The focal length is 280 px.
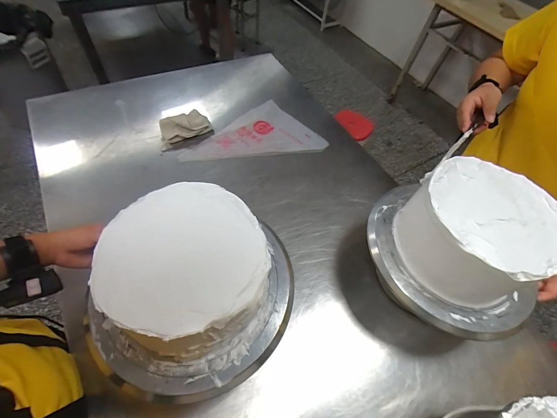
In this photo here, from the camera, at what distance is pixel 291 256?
0.612 m

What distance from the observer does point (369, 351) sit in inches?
20.90

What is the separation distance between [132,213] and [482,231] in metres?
0.468

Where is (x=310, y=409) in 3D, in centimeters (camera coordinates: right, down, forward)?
(5.3, 33.3, 46.7)

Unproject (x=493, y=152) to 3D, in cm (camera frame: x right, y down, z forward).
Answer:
(51.2, -13.5, 67.1)

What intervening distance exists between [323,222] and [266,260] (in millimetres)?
352

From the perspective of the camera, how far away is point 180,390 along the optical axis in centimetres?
35.0

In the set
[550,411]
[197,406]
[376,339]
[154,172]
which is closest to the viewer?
[550,411]

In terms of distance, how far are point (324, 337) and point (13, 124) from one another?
2034 mm

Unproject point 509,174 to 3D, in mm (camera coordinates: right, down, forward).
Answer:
(373, -55, 456)

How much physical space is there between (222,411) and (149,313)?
0.269 metres

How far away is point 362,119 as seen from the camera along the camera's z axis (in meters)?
1.655

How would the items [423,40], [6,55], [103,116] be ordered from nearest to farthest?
[103,116], [6,55], [423,40]

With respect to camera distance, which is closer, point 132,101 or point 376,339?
point 376,339

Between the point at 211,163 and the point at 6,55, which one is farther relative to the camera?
the point at 6,55

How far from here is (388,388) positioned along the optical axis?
488 millimetres

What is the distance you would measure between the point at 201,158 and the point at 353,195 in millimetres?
409

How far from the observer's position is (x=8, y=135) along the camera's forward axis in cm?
166.3

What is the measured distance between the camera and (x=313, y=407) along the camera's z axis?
469 mm

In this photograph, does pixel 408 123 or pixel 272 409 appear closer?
pixel 272 409

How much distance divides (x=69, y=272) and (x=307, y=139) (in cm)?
64.2

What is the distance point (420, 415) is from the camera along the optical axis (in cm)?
47.2

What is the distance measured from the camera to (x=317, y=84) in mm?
2392
